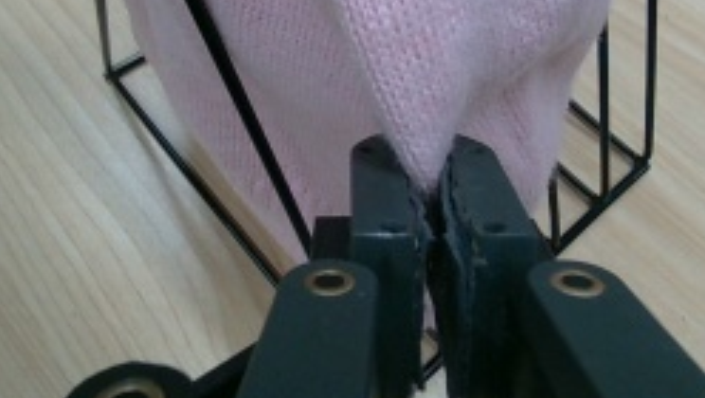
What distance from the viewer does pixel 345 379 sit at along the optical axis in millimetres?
58

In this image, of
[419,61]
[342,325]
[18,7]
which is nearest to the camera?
[342,325]

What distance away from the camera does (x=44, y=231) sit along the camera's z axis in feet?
0.817

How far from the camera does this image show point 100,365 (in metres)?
0.228

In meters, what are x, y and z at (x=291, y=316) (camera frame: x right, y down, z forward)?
(-0.006, 0.012, 0.066)

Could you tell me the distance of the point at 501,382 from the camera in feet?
0.269

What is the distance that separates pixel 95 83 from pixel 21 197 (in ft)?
0.199

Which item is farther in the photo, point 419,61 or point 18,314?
point 18,314

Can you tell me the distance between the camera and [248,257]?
9.75 inches

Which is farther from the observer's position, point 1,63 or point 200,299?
point 1,63

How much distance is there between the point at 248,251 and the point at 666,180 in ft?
0.601

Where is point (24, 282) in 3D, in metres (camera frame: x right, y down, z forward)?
(-0.125, 0.032, 0.240)

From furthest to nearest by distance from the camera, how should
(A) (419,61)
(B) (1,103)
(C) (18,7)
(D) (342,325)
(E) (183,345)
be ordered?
1. (C) (18,7)
2. (B) (1,103)
3. (E) (183,345)
4. (A) (419,61)
5. (D) (342,325)

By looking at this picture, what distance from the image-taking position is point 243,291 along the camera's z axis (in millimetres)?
242

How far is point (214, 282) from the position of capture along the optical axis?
0.243 meters

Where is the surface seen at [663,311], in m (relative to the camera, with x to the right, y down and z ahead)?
(0.122, 0.044, 0.244)

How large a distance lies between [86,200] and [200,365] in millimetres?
84

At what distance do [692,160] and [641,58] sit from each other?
5.9cm

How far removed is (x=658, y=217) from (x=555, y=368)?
0.228 meters

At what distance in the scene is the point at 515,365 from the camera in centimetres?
7.9

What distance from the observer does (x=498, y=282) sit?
0.078 meters

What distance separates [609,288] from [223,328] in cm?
18.8
